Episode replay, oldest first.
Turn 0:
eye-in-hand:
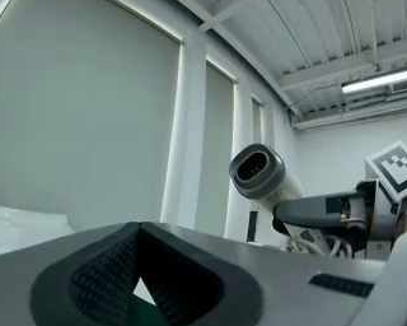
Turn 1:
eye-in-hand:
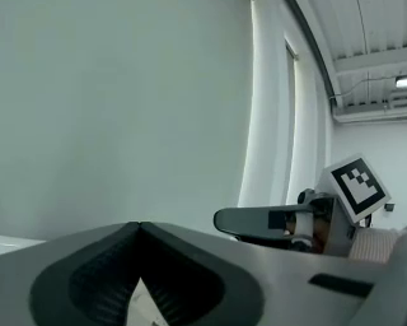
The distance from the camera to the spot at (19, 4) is 0.244 m.
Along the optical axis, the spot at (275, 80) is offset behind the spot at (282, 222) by 0.993 m.
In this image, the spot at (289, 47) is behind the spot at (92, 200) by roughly 1.426 m.
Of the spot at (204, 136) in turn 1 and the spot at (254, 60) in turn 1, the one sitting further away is the spot at (254, 60) in turn 1.
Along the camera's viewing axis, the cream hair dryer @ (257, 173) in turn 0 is 0.240 m out.
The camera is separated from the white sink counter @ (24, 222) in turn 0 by 0.655 m.
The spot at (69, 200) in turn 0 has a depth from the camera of 0.968 m.
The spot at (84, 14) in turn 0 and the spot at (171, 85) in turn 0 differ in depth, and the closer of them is the spot at (84, 14) in turn 0.
